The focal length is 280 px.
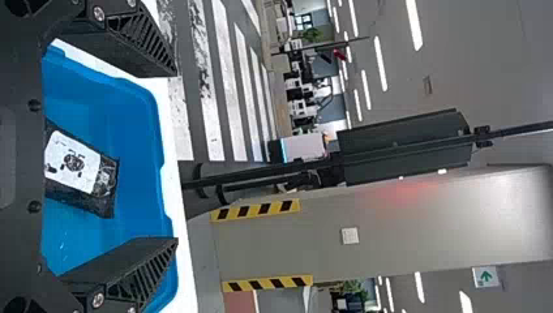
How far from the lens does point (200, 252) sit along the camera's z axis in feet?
7.251

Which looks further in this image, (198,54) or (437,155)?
(198,54)

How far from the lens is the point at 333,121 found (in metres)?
9.998

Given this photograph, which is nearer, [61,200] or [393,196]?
[61,200]

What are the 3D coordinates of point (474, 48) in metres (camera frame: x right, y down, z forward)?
(1.987, -1.095, 2.888)

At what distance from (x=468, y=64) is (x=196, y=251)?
3.282 meters

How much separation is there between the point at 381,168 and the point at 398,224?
2.776ft

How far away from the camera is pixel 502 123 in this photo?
2597 mm

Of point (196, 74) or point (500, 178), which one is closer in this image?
point (500, 178)

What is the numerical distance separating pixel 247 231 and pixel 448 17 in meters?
3.334

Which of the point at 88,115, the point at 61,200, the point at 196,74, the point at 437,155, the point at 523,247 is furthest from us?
the point at 196,74

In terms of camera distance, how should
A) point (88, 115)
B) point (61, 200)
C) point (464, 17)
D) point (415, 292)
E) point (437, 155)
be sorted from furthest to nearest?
point (415, 292)
point (464, 17)
point (437, 155)
point (88, 115)
point (61, 200)

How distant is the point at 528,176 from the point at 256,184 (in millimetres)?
2262

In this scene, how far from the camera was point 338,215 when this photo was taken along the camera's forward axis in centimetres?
233.5

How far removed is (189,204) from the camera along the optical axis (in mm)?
2216

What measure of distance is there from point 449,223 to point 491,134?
99.2 centimetres

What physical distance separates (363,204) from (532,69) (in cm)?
164.9

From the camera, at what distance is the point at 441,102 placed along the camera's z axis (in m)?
3.824

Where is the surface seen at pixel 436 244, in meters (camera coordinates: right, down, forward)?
(1.217, 0.701, 2.204)

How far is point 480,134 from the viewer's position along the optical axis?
4.851 feet

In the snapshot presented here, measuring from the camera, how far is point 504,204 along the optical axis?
2.137 meters

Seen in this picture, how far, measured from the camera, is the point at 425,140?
157.2 centimetres

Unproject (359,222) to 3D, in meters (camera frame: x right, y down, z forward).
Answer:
(0.639, 0.548, 2.307)
